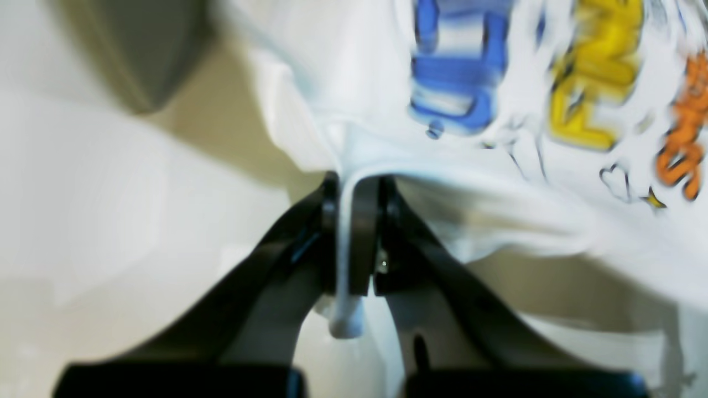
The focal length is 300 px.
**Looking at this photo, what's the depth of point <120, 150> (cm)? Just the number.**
23

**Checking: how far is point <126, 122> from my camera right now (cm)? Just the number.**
24

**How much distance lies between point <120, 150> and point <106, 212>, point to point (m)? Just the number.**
0.05

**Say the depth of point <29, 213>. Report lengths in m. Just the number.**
0.20

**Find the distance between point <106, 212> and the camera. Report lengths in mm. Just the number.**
218

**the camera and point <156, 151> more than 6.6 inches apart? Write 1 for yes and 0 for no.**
1

